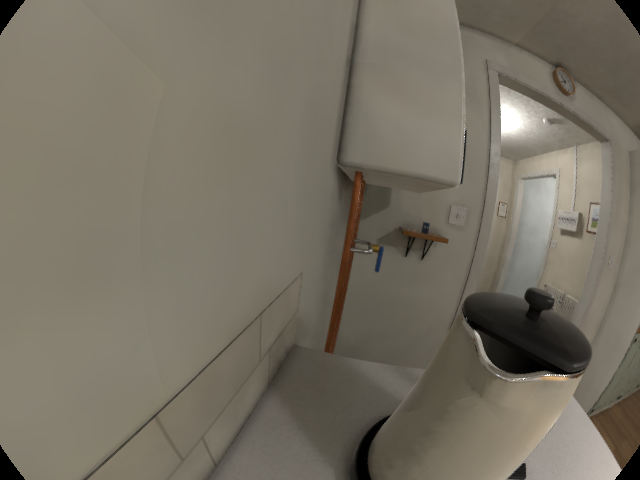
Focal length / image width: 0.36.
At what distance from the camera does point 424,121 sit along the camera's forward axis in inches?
15.94

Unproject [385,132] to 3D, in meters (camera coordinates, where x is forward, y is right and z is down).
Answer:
(0.429, 0.137, -0.224)

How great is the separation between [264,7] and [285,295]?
31.2 centimetres

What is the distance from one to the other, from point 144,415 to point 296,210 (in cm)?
25.9

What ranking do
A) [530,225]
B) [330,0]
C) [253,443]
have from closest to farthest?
[253,443]
[330,0]
[530,225]

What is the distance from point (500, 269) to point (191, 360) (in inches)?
154.67

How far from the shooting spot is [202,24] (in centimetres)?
6.7

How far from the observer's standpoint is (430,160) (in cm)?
41.8

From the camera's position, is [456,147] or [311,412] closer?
[311,412]

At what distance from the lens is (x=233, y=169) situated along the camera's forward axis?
138 mm

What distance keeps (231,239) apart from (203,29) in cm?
13.5

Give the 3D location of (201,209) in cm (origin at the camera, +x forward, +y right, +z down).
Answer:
(11.6, -6.6, -1.7)

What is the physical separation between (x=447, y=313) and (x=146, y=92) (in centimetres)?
125.3

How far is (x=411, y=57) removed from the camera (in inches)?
14.92

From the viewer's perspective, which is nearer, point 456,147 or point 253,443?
point 253,443

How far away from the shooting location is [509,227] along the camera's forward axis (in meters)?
2.675

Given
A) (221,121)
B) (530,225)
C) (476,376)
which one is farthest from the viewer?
(530,225)

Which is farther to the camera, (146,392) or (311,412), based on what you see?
(311,412)

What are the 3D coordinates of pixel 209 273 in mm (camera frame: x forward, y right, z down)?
(133, -70, 21)

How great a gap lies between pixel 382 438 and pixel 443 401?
0.098 meters

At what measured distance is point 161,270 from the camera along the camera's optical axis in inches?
3.64

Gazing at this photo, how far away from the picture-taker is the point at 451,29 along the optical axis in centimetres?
33.2

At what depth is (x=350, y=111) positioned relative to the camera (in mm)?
437
